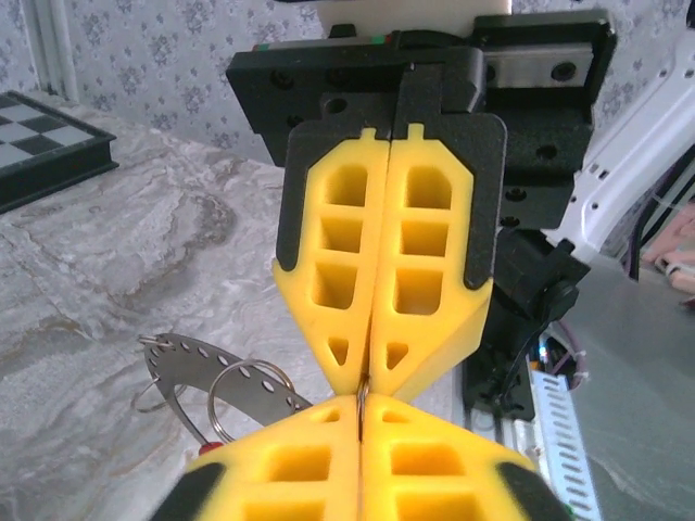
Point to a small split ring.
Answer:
(248, 393)

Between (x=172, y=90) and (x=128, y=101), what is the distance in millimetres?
94

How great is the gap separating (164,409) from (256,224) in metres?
0.271

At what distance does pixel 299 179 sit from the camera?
104mm

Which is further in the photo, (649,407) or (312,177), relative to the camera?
(649,407)

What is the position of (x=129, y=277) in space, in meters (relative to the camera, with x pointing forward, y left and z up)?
(0.425, 0.224, -0.016)

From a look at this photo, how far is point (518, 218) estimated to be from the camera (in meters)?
0.149

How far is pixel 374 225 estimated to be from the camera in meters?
0.098

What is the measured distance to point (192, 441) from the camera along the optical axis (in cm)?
31.6

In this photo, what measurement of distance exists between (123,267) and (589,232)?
44.7 centimetres

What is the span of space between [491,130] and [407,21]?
0.139 feet

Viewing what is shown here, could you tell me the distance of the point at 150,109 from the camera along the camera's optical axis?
0.754 m

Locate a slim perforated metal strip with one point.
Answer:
(206,355)

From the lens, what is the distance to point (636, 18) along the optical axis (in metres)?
0.535

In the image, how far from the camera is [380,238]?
0.319 ft

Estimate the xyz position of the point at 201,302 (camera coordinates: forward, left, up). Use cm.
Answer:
(42.2, 15.0, -4.1)

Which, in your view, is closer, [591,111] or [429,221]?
[429,221]

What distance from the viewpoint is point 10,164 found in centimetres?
45.2

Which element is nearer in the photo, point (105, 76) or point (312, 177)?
point (312, 177)
